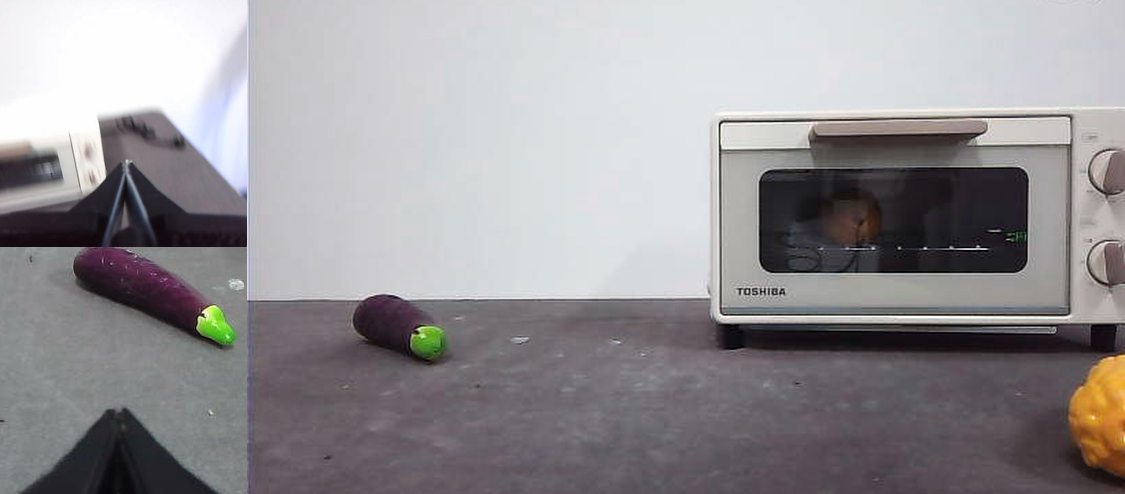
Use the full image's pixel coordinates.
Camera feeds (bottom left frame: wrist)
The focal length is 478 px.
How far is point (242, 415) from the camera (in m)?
0.310
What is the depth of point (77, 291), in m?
0.449
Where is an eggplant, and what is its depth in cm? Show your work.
Pixel: (151, 290)
Endpoints: (148, 313), (167, 270)
Size in the image = √((167 - 148)² + (313 - 270)²) = 47 px
Physical size ≈ 4.0 cm
Depth = focal length · physical size / size in the image = 478 · 4.0 / 47 = 40.7 cm
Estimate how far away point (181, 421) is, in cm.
30.5
